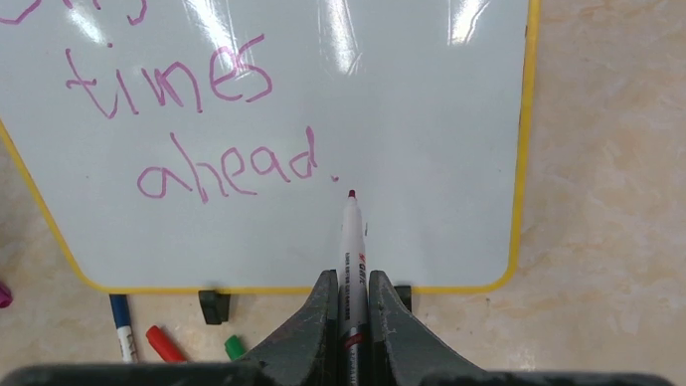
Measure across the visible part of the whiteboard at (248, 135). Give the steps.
Real size ≈ 33.9 cm
Endpoints: (5, 135), (519, 135)
Size in the image = 519 - 5 = 514 px
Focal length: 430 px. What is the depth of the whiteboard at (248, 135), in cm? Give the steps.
Distance = focal length × real size / size in the image = 430 × 33.9 / 514 = 28.4 cm
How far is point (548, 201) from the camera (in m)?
0.353
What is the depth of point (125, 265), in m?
0.330
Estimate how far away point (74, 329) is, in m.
0.372
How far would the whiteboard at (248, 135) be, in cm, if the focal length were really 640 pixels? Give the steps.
Distance = focal length × real size / size in the image = 640 × 33.9 / 514 = 42.2 cm
